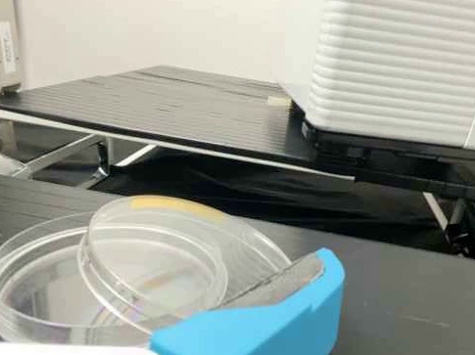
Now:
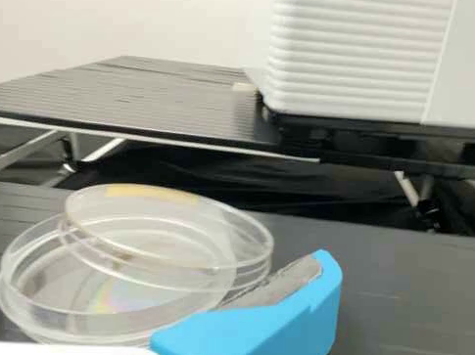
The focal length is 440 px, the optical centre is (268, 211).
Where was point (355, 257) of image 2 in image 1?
[395, 280]
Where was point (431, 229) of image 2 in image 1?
[460, 253]
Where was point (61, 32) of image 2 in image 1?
[103, 40]
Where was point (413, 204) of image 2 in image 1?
[443, 228]
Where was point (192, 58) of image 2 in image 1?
[227, 70]
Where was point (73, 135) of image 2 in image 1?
[110, 140]
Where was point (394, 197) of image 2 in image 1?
[424, 218]
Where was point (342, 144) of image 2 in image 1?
[377, 163]
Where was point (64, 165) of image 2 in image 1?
[98, 169]
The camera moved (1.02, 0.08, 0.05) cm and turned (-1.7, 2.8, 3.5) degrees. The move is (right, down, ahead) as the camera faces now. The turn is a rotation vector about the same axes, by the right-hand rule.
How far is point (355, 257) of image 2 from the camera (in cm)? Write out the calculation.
Match in image 1: (395, 280)
Lens distortion: small
With the camera's turn undone = (395, 280) rotated by (1.7, -2.8, -3.5) degrees = (375, 259)
Shift in x = 375 - 355 = 20 px
Pixels from centre = 375 - 268 = 107 px
Depth = (focal length * move right - pixels from centre * move ahead) / shift = (440 * 1.02 - 107 * 0.05) / 20 = (448.8 - 5.35) / 20 = 443.45 / 20 = 22.2 cm
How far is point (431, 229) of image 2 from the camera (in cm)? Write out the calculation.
Match in image 1: (460, 253)
Lens distortion: small
With the camera's turn undone = (460, 253) rotated by (1.7, -2.8, -3.5) degrees = (436, 228)
Shift in x = 436 - 431 = 5 px, too small to triangulate
Depth: about 76.5 cm
